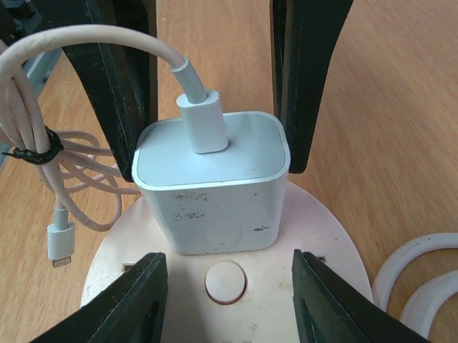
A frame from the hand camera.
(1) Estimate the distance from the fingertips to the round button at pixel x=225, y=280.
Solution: 0.3 in, roughly.
